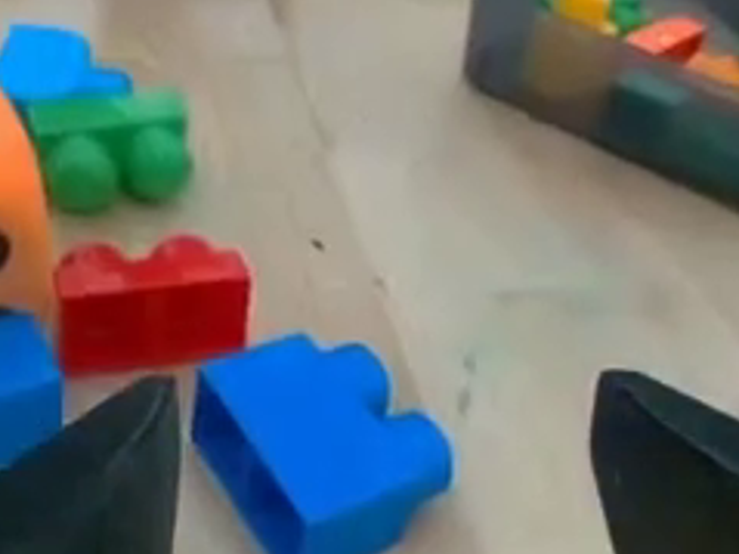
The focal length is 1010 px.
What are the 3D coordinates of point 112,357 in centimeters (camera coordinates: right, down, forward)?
(-8.6, 2.7, 32.7)

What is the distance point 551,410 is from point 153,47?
281 millimetres

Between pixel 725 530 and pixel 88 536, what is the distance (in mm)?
49

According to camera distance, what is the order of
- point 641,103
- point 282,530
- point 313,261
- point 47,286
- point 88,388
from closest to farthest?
point 282,530 < point 47,286 < point 88,388 < point 313,261 < point 641,103

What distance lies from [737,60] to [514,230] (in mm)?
186

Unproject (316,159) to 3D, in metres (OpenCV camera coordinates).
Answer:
(-0.025, -0.054, 0.452)

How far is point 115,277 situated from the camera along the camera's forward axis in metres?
0.319

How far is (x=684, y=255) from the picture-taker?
0.445 m

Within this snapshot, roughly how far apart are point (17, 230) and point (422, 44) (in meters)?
0.328

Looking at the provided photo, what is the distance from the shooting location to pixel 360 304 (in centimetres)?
38.0

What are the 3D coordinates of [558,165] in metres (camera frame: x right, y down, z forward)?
(0.088, -0.053, 0.484)

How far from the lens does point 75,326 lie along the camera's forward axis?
31.4cm

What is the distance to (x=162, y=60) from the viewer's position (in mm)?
497

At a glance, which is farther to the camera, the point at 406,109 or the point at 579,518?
the point at 406,109

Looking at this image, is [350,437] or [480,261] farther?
[480,261]

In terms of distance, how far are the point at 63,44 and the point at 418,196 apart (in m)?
0.170

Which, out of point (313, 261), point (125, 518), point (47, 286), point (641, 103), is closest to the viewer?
point (125, 518)

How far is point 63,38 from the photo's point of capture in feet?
1.409

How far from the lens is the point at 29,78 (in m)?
0.399

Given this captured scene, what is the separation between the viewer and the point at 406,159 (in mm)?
465

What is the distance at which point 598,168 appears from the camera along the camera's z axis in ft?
1.600

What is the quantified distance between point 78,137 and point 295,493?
184mm

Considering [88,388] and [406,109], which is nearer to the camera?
[88,388]
